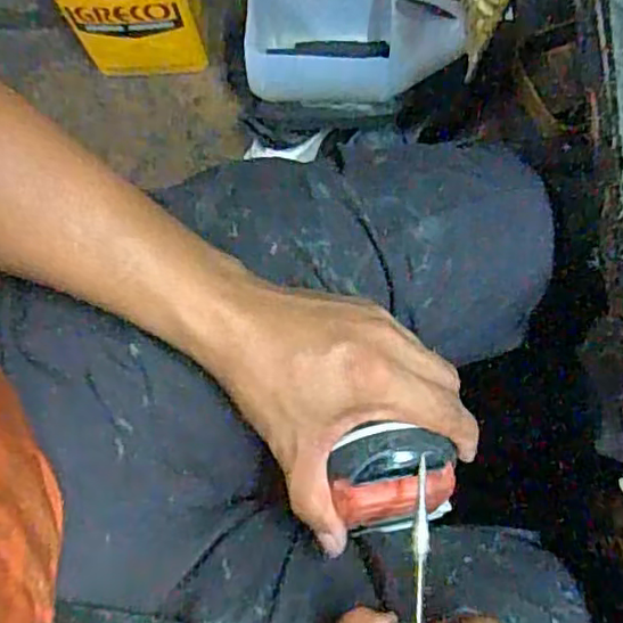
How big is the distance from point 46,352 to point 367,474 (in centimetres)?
17.3

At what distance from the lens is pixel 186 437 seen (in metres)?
0.392

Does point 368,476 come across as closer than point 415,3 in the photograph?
Yes

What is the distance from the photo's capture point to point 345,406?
34.3cm

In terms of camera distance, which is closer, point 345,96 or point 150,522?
point 150,522

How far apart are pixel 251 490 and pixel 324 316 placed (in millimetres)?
110

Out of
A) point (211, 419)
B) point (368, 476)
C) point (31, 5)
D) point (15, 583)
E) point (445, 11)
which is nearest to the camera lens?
point (15, 583)

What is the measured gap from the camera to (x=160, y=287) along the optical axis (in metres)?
0.343

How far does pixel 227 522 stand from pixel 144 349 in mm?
103

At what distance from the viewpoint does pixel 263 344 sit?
1.132 feet

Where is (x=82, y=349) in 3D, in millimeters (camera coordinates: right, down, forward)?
(-117, 19, 379)

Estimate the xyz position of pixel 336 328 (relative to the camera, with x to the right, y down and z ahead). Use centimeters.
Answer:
(1.3, 0.8, 35.2)

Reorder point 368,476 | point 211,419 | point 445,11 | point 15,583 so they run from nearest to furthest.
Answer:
point 15,583
point 368,476
point 211,419
point 445,11

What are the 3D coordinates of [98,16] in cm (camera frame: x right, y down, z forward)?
(-26.2, -36.7, 90.4)

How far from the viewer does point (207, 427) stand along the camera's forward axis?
15.60 inches

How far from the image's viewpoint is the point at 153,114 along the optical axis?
3.401 feet

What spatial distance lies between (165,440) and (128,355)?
0.049 metres

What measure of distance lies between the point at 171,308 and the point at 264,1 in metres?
0.642

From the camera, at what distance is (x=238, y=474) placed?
1.303 feet

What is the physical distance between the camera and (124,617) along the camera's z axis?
0.358 meters

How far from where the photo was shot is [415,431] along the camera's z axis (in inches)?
13.89

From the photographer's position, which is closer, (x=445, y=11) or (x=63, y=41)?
(x=445, y=11)

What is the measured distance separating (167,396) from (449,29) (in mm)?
589
